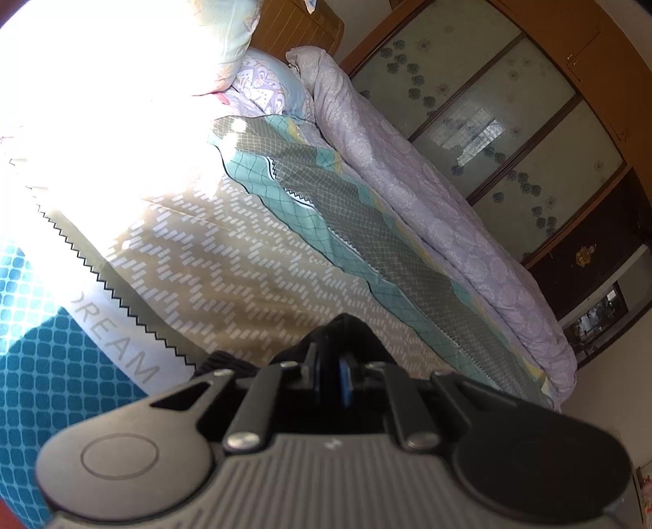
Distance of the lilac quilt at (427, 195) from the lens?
1.06 m
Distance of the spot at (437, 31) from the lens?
1.52 m
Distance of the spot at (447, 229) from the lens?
0.99 m
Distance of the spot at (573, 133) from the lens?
1.50 m
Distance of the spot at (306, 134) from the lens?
0.81 m
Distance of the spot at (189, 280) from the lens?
0.26 m
